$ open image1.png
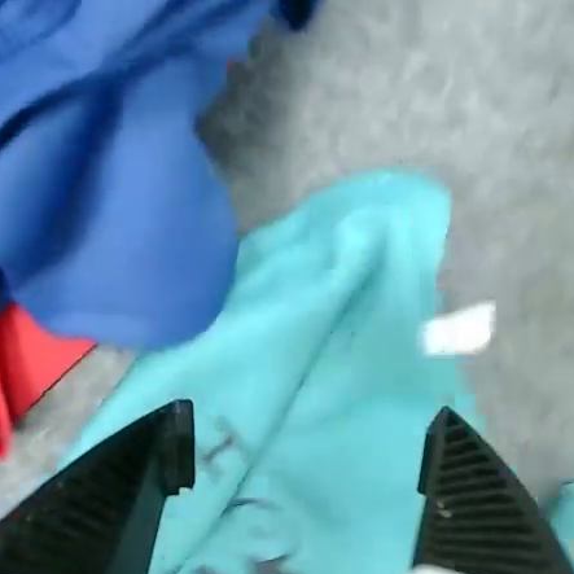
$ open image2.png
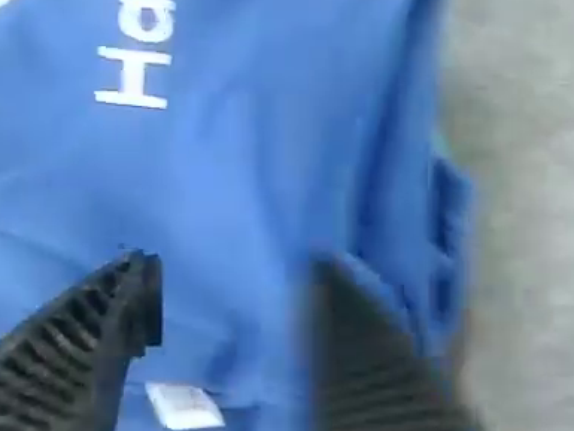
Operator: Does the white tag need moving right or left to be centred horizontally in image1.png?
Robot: left
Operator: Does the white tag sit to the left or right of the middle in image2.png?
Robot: left
